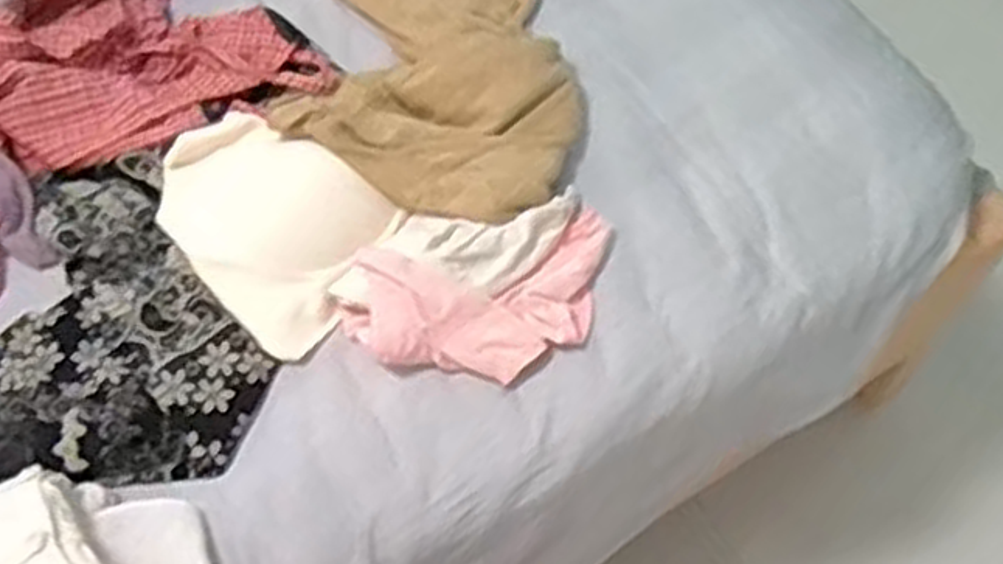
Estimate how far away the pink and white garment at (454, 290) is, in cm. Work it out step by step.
Edge pixels: (329, 290), (610, 250)
Physical size ≈ 21.0 cm
Size in the image = √((610 − 329)² + (290 − 250)²) = 284 px
Focal length ≈ 1100 px
Depth = focal length × physical size / size in the image = 1100 × 21.0 / 284 = 81.3 cm
